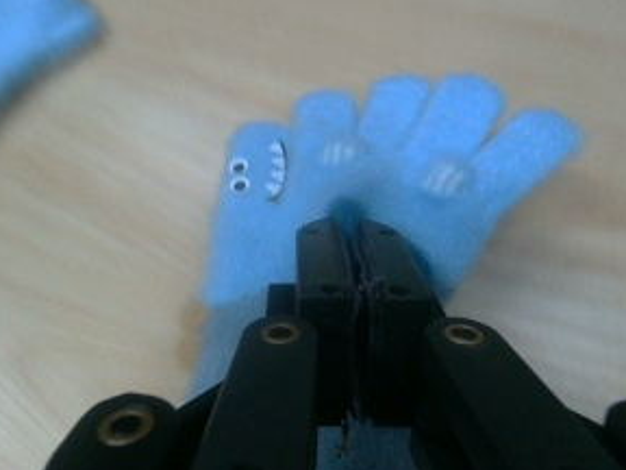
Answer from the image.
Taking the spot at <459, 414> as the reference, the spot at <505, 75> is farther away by 0.116 meters.
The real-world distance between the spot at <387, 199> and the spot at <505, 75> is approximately 0.081 meters.
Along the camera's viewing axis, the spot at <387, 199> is 0.136 meters out.
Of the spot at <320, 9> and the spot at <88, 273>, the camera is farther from the spot at <320, 9>.
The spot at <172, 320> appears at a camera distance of 0.143 meters.
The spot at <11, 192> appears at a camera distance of 0.166 meters.
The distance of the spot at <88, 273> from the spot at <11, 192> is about 0.048 meters.
